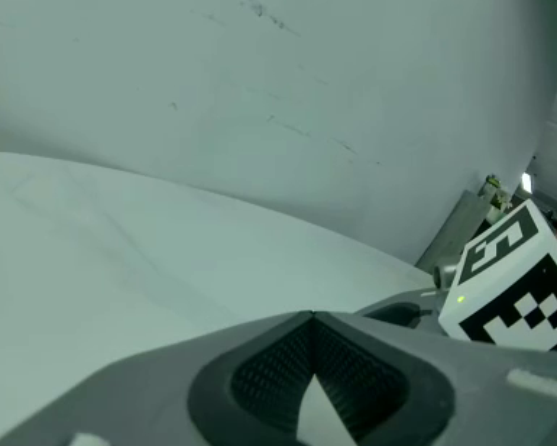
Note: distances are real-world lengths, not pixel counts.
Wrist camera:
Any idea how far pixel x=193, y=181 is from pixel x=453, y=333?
401 millimetres
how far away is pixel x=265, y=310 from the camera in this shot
229 millimetres
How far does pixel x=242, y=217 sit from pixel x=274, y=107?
199 millimetres
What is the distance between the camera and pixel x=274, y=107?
349 millimetres
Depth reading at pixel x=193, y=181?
379 millimetres
